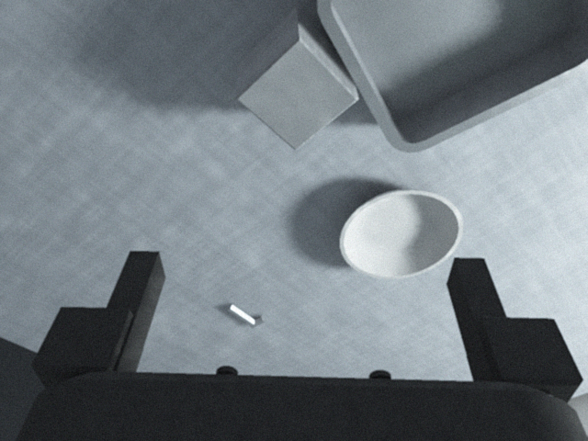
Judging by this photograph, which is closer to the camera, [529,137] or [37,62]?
[37,62]

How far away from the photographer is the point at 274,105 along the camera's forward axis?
0.771 ft

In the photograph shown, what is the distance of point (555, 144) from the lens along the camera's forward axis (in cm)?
30.7

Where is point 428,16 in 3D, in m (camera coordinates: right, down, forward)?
(0.070, -0.106, 0.248)

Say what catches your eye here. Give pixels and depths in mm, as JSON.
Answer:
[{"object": "cube", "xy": [295, 81], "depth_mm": 227}, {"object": "bowl", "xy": [401, 233], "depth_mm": 350}, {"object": "tray", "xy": [454, 59], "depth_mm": 264}, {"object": "hex key", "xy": [245, 316], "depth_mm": 410}]

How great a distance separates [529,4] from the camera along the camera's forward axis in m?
0.25

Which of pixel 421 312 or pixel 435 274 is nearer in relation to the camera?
pixel 435 274

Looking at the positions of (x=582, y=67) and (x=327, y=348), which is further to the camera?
(x=327, y=348)

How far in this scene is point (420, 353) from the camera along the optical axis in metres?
0.46

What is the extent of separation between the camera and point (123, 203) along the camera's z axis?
1.078ft

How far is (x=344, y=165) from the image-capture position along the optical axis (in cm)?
31.3

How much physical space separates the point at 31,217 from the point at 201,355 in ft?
0.66

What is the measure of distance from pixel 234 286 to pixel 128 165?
13.4cm

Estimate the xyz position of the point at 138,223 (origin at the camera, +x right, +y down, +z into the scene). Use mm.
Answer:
(-111, 2, 341)

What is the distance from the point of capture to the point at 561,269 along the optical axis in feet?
1.27

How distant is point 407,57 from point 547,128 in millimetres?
107

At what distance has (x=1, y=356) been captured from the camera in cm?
154.0

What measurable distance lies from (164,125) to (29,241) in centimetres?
14.9
